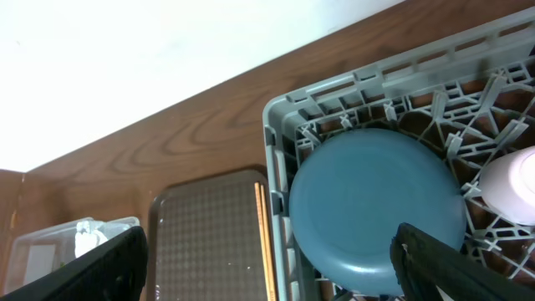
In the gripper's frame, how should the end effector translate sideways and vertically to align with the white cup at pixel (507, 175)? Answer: 0.218 m right, 0.051 m down
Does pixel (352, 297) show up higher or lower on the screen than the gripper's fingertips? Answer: lower
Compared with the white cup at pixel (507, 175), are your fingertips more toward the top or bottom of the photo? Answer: bottom
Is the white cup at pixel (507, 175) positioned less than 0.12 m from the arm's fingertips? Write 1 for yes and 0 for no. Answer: 0
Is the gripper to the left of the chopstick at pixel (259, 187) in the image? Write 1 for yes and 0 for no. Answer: 0
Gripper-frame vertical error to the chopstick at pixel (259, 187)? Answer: 0.190 m down
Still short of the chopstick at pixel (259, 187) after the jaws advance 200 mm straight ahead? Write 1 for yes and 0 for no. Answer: 1
